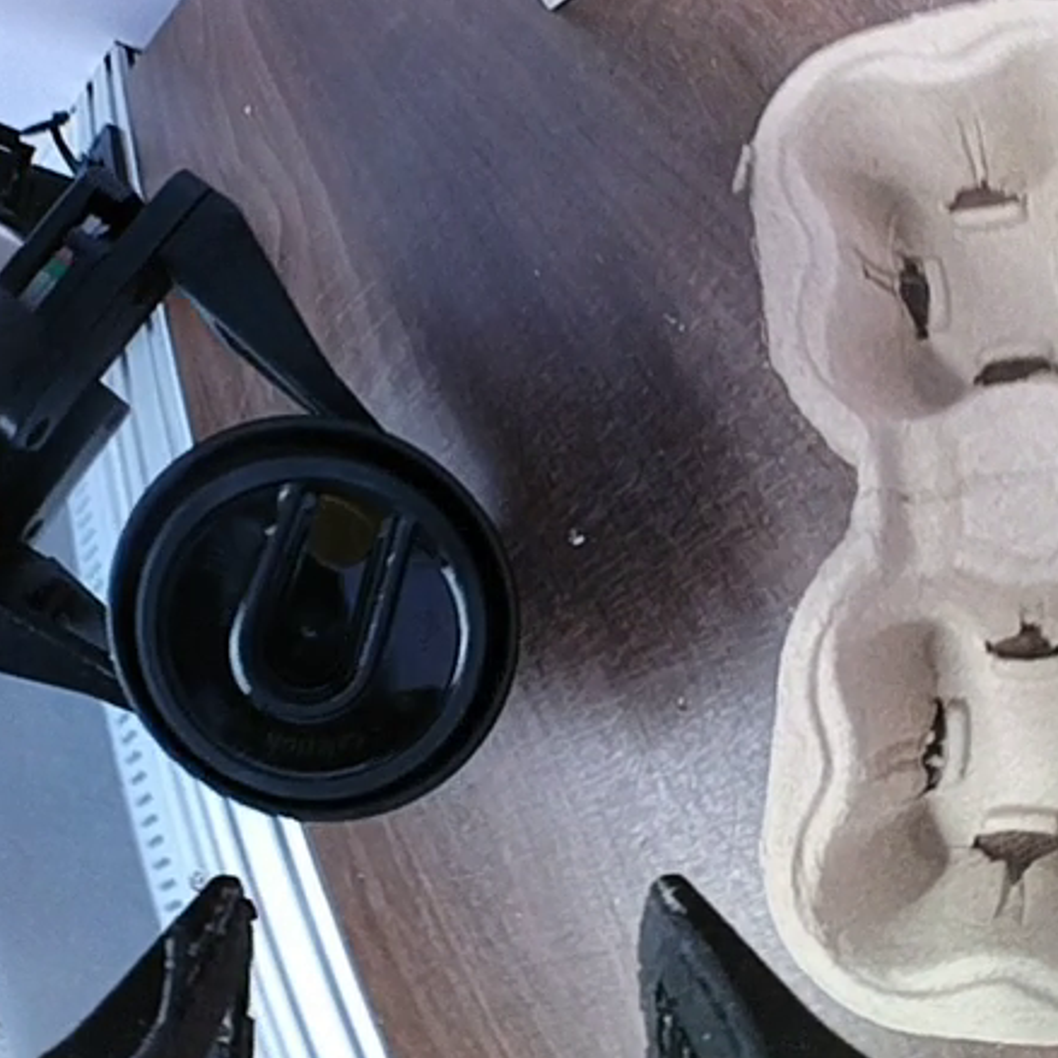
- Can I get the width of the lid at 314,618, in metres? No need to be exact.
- 0.08 m.
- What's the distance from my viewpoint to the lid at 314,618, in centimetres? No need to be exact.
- 16 cm.
